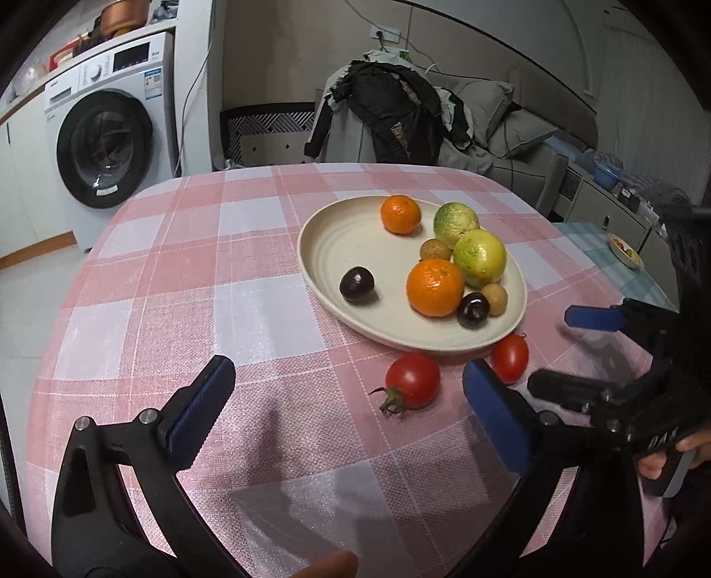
[request] How far away from the viewer does the point at (301,46) sit in centimeters?
[reply] 105.0
[request] How far away from the viewer does the point at (116,278) sit in centimeters?
[reply] 19.0
[request] How far away from the viewer does the point at (474,250) sit in centimeters?
[reply] 20.0
[request] How far away from the viewer does the point at (525,385) sit in centimeters?
[reply] 15.7
